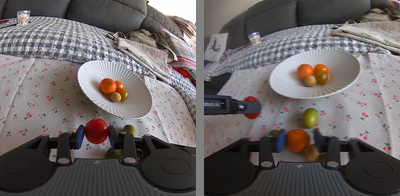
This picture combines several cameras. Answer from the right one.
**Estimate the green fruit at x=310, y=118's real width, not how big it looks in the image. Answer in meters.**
~0.026 m

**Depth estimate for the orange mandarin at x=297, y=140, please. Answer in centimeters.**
~12.9 cm

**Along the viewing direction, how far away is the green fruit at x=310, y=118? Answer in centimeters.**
~18.0 cm

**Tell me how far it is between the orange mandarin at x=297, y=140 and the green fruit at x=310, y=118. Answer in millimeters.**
~58 mm

